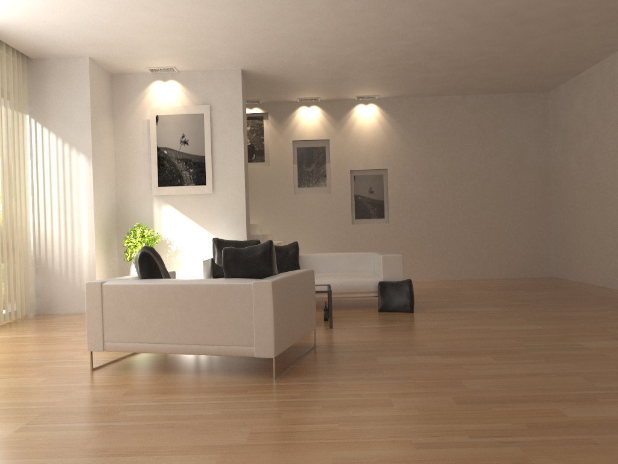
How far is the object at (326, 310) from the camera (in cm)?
655.3
